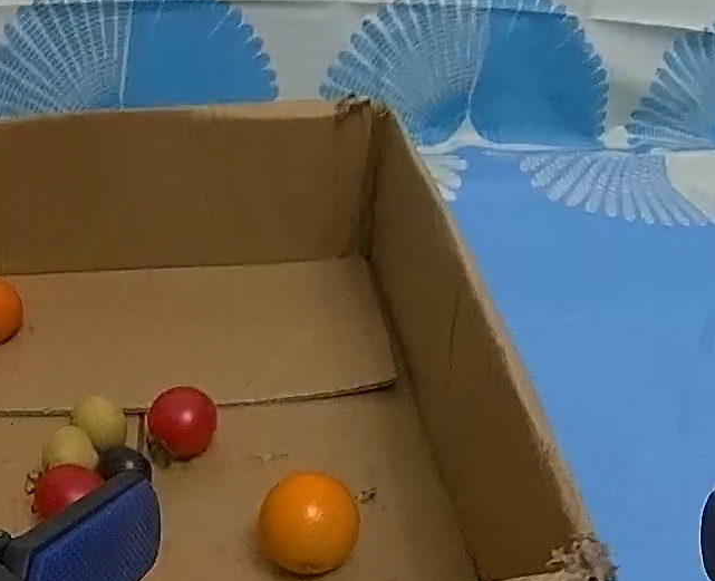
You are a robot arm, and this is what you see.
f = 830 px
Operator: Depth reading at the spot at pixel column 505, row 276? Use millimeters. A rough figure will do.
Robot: 555 mm.
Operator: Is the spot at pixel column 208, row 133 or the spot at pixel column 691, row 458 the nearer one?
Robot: The spot at pixel column 691, row 458.
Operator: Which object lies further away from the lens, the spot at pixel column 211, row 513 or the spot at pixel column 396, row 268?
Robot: The spot at pixel column 396, row 268.
